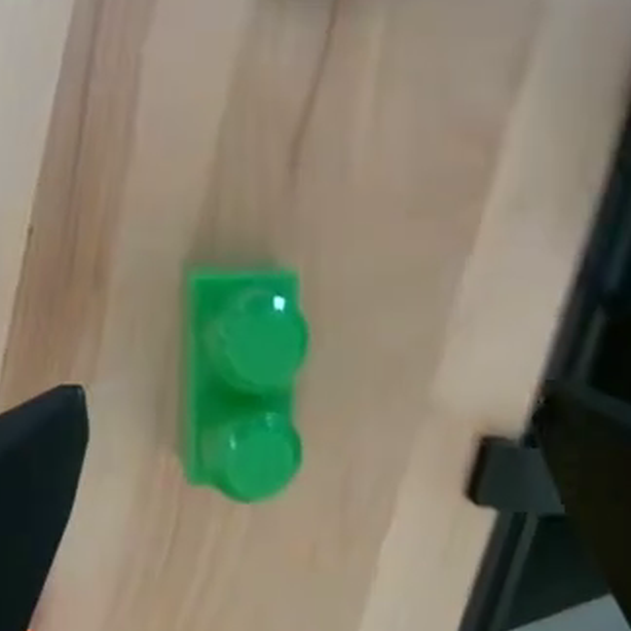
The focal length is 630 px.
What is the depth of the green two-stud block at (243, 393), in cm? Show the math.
Real size ≈ 6.5 cm
Endpoints: (242, 501), (246, 269)
Size in pixels = √((246 − 242)² + (501 − 269)²) = 232 px
Distance from the camera = focal length × real size / size in pixels = 630 × 6.5 / 232 = 17.7 cm
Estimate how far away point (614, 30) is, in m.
0.222
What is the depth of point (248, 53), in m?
0.186
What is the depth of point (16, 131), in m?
0.173
